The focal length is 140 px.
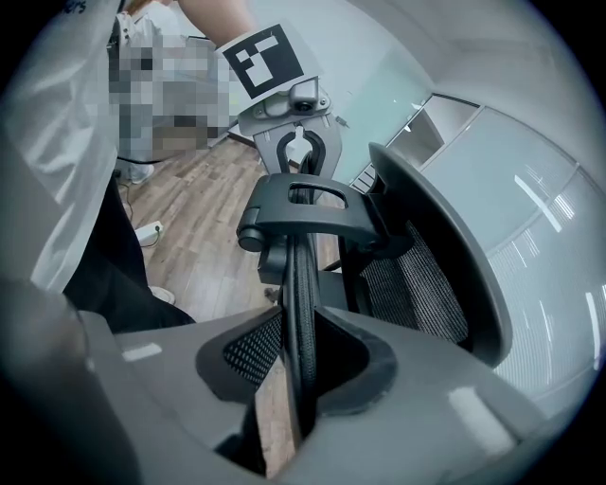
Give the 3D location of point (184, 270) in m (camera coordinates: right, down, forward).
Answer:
(-0.879, 0.217, 0.857)

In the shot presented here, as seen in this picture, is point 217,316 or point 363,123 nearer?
point 217,316

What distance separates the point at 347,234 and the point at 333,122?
0.130m

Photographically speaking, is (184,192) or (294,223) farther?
(184,192)

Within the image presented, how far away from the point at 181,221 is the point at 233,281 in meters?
0.702

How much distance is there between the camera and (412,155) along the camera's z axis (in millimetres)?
2244

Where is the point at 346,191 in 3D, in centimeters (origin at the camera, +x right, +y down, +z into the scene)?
(4.2, -4.9, 13.6)

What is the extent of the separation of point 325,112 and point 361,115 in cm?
257.6

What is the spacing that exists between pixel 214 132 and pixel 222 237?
210.6cm

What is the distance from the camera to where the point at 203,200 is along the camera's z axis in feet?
3.993

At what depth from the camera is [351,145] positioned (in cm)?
213.8

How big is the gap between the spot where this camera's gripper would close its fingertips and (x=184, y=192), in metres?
1.650

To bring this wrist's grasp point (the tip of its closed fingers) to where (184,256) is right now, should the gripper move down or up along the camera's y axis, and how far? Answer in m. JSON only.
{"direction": "down", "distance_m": 0.064}

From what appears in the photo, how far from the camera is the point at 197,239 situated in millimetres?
1024

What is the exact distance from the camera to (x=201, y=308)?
80.6cm

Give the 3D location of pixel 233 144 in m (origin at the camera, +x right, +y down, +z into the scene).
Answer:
(-1.173, -1.595, 1.966)

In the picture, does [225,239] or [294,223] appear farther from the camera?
[225,239]

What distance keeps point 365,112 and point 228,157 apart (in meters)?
2.178

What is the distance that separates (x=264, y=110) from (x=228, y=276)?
1.144m

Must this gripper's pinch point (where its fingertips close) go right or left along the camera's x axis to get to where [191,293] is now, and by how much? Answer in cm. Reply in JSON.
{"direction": "left", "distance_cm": 77.9}

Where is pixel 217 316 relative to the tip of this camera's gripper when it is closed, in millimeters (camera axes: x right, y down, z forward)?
(-597, 475, 731)

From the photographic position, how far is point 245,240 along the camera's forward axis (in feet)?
0.366

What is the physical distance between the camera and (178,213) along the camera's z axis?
101.5 cm

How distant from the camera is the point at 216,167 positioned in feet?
5.015

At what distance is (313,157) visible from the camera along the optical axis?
0.180 metres

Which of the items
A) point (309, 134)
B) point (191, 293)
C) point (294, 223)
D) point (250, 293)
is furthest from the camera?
point (250, 293)

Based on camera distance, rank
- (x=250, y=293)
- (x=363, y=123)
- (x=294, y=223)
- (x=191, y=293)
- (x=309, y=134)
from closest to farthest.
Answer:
1. (x=294, y=223)
2. (x=309, y=134)
3. (x=191, y=293)
4. (x=250, y=293)
5. (x=363, y=123)
